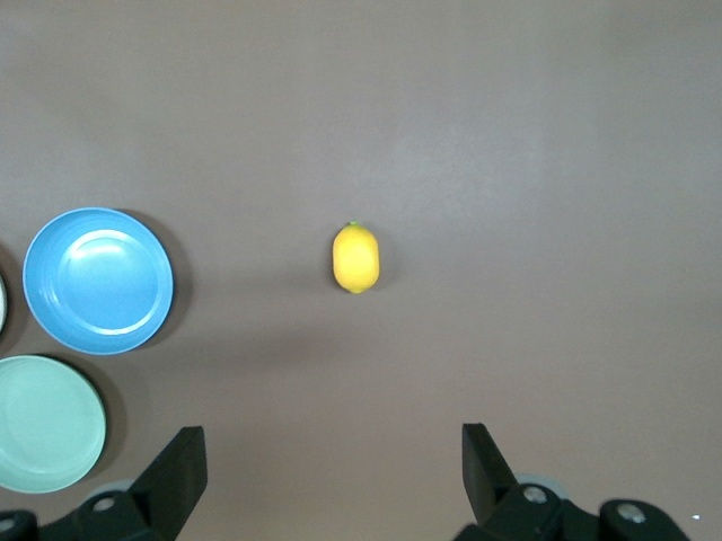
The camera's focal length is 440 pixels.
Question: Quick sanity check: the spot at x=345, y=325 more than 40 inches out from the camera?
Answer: no

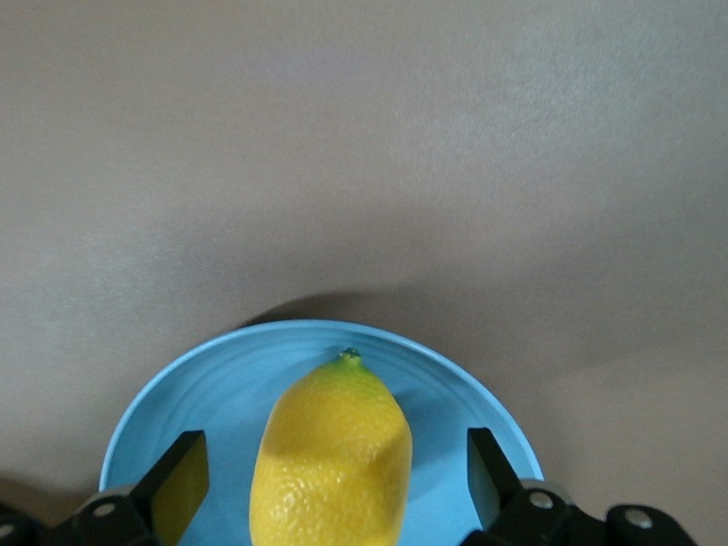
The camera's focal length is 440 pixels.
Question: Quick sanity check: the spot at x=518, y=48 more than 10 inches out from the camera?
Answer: no

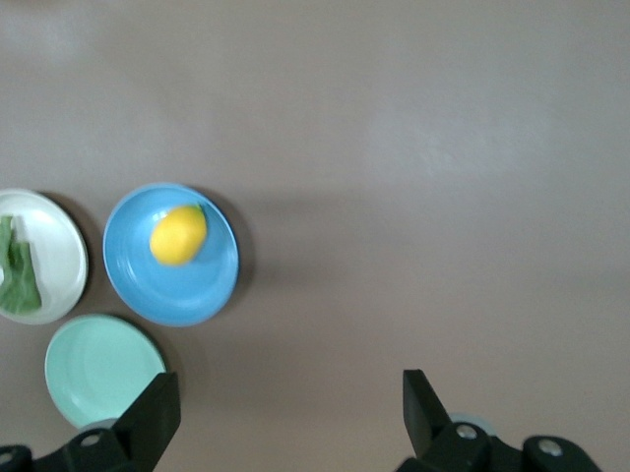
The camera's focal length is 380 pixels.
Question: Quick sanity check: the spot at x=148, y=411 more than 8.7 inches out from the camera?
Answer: no

